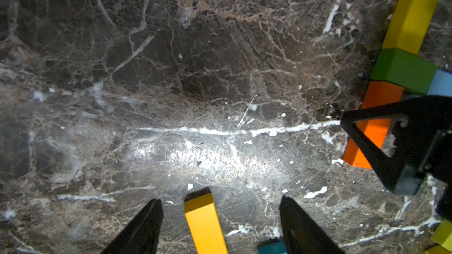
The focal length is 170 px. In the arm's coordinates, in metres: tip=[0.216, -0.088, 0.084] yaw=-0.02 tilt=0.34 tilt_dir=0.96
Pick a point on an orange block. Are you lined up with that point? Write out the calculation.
Orange block: at (384, 93)
Going straight down, the gripper lands at: (205, 150)
Offset right in the picture ≈ 0.184 m
Offset up in the picture ≈ 0.051 m
Picture right, in the arm's axes = (cos(yaw), sin(yaw)) = (cos(-0.02), sin(-0.02)) = (1.000, -0.020)
Picture up, in the arm's axes = (-sin(yaw), cos(yaw)) = (0.020, 1.000)
Move = offset right × picture right + offset up × picture up = 0.184 × (1.000, -0.020) + 0.051 × (0.020, 1.000) = (0.185, 0.047) m
New position = tip + move = (0.216, -0.088) + (0.185, 0.047) = (0.401, -0.041) m
Length of the move = √(0.185² + 0.047²) = 0.191 m
Lined up (within 0.02 m)? 0.191 ≥ 0.02, so no
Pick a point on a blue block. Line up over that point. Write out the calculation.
Blue block: at (271, 253)
Going straight down, the gripper lands at: (205, 150)
Offset right in the picture ≈ 0.074 m
Offset up in the picture ≈ -0.122 m
Picture right, in the arm's axes = (cos(yaw), sin(yaw)) = (cos(-0.02), sin(-0.02)) = (1.000, -0.020)
Picture up, in the arm's axes = (-sin(yaw), cos(yaw)) = (0.020, 1.000)
Move = offset right × picture right + offset up × picture up = 0.074 × (1.000, -0.020) + (-0.122) × (0.020, 1.000) = (0.072, -0.123) m
New position = tip + move = (0.216, -0.088) + (0.072, -0.123) = (0.288, -0.211) m
Length of the move = √(0.072² + (-0.123)²) = 0.143 m
Lined up already (within 0.02 m)? 0.143 ≥ 0.02, so no
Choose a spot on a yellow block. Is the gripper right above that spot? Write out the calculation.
Yellow block: at (200, 210)
Going straight down, the gripper lands at: (205, 150)
Offset right in the picture ≈ -0.006 m
Offset up in the picture ≈ -0.051 m
Picture right, in the arm's axes = (cos(yaw), sin(yaw)) = (cos(-0.02), sin(-0.02)) = (1.000, -0.020)
Picture up, in the arm's axes = (-sin(yaw), cos(yaw)) = (0.020, 1.000)
Move = offset right × picture right + offset up × picture up = -0.006 × (1.000, -0.020) + (-0.051) × (0.020, 1.000) = (-0.007, -0.051) m
New position = tip + move = (0.216, -0.088) + (-0.007, -0.051) = (0.209, -0.139) m
Length of the move = √((-0.007)² + (-0.051)²) = 0.051 m
Lined up (within 0.02 m)? 0.051 ≥ 0.02, so no
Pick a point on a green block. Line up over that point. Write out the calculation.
Green block: at (399, 68)
Going straight down, the gripper lands at: (205, 150)
Offset right in the picture ≈ 0.195 m
Offset up in the picture ≈ 0.074 m
Picture right, in the arm's axes = (cos(yaw), sin(yaw)) = (cos(-0.02), sin(-0.02)) = (1.000, -0.020)
Picture up, in the arm's axes = (-sin(yaw), cos(yaw)) = (0.020, 1.000)
Move = offset right × picture right + offset up × picture up = 0.195 × (1.000, -0.020) + 0.074 × (0.020, 1.000) = (0.196, 0.070) m
New position = tip + move = (0.216, -0.088) + (0.196, 0.070) = (0.412, -0.018) m
Length of the move = √(0.196² + 0.070²) = 0.208 m
Lined up already (within 0.02 m)? 0.208 ≥ 0.02, so no
